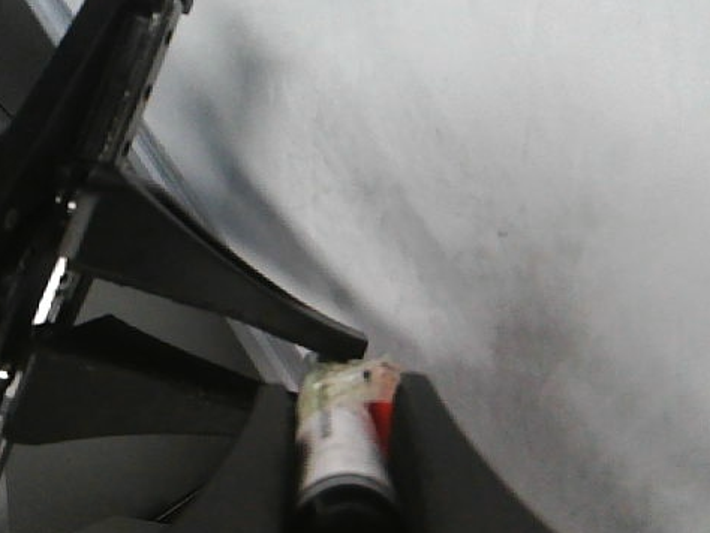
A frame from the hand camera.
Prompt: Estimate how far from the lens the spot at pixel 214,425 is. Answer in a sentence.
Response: It's 168 mm away.

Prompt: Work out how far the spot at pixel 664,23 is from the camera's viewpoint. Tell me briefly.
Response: Maybe 157 mm.

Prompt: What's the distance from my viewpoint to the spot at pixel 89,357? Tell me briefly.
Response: 155 mm.

